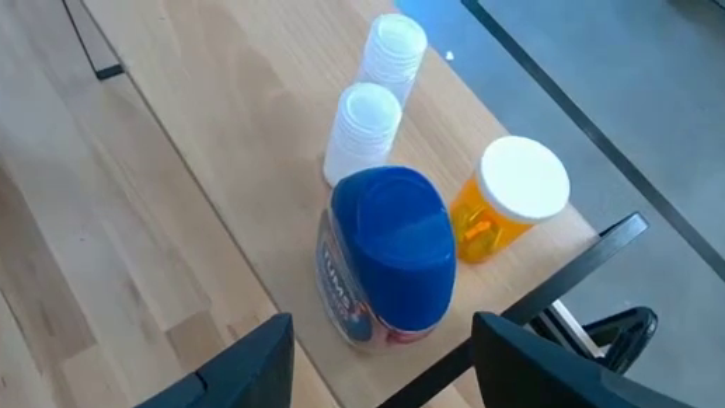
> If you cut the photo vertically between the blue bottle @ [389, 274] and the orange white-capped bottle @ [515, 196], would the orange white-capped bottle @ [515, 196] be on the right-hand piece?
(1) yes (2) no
(1) yes
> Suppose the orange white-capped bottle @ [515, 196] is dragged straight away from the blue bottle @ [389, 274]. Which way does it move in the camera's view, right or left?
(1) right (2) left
(1) right
